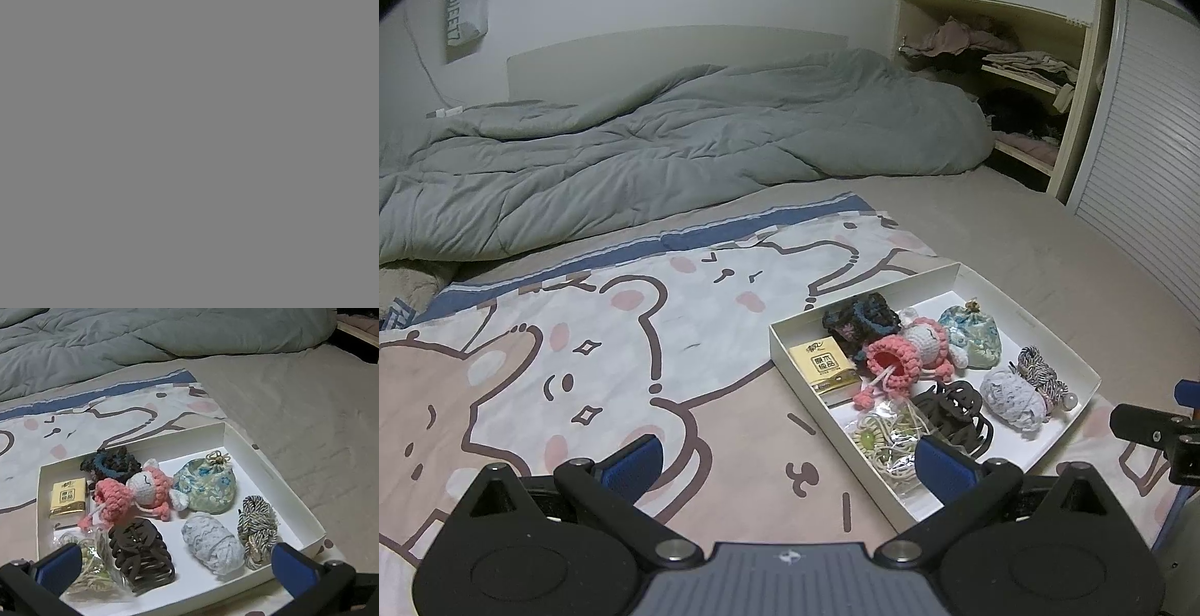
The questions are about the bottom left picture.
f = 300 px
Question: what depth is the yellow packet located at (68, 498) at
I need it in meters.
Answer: 0.398 meters

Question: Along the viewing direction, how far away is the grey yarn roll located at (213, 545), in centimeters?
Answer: 32.0 centimeters

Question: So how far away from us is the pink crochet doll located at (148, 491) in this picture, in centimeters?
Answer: 38.9 centimeters

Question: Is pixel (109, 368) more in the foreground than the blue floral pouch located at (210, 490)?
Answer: No

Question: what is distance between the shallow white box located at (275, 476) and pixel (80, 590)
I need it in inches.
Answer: 11.3 inches

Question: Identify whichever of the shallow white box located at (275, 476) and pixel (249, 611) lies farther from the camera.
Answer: The shallow white box located at (275, 476)

